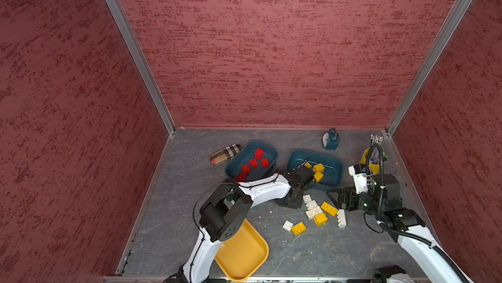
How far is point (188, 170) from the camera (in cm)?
107.3
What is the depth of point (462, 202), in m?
0.81
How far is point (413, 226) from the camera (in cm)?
55.5
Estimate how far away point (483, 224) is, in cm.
73.5
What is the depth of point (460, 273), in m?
0.45
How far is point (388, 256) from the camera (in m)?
0.84
